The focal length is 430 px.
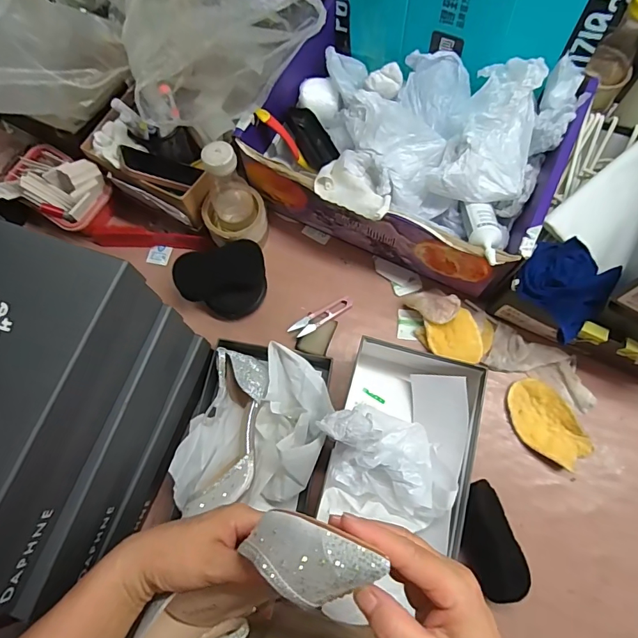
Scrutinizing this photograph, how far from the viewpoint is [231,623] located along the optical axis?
1.150 feet

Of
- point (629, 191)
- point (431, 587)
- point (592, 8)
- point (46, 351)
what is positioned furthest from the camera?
point (629, 191)

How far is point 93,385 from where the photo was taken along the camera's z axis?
14.91 inches

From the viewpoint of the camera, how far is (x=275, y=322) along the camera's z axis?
646 mm

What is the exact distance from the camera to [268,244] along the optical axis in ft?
2.244

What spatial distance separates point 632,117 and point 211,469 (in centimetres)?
75.7

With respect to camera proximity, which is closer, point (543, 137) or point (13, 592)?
point (13, 592)

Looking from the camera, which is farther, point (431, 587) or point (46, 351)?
point (46, 351)

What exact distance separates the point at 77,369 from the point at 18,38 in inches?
19.54

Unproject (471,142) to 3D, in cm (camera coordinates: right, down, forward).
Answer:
(18.2, -21.1, 51.9)

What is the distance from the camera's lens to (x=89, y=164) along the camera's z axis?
649 mm

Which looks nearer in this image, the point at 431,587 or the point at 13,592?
the point at 431,587

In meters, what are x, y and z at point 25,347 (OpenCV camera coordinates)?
(-0.234, 0.023, 0.347)

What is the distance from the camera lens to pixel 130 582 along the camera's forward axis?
32.5 cm

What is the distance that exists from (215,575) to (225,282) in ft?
1.292

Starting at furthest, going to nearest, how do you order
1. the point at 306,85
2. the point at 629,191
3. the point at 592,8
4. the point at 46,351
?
the point at 306,85 > the point at 629,191 > the point at 592,8 > the point at 46,351

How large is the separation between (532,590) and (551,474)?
0.458 feet

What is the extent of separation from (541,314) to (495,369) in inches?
4.16

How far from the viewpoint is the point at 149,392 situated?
46.7 cm

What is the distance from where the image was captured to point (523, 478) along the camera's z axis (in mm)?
567

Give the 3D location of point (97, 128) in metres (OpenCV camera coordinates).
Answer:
(-0.323, -0.278, 0.632)

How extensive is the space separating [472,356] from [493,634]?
382mm

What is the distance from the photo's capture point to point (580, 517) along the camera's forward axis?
1.797ft
